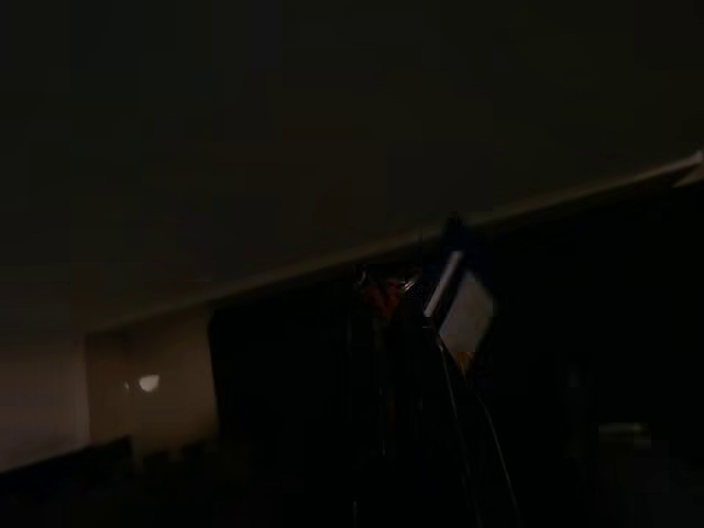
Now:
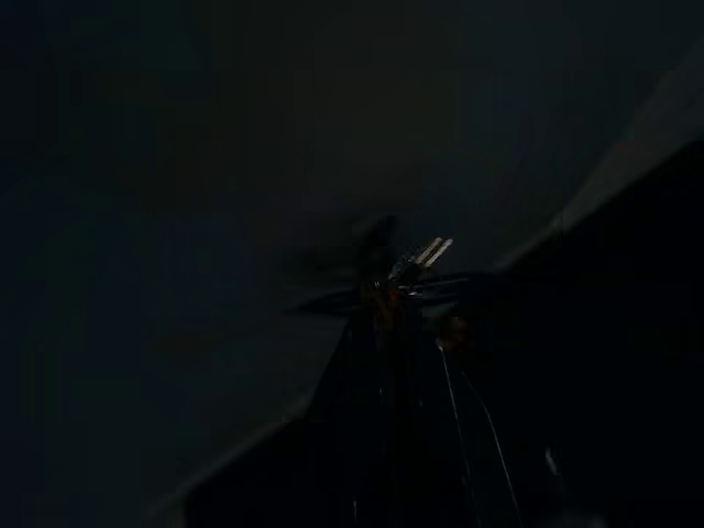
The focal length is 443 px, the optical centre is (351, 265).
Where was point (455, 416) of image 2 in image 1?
on the gripper
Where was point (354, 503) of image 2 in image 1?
on the gripper
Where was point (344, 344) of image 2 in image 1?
on the gripper
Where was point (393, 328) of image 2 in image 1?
on the gripper
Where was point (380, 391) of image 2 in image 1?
on the gripper
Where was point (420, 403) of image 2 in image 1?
on the gripper
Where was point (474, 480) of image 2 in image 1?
on the gripper
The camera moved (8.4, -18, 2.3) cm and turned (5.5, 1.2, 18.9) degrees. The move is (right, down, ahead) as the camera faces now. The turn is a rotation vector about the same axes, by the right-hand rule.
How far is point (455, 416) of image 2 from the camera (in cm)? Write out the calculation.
Same point in image 1: it moves with the camera, so can't triangulate
Depth ≈ 6.7 cm
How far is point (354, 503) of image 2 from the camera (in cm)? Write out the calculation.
Same point in image 1: it moves with the camera, so can't triangulate
Depth ≈ 5.9 cm
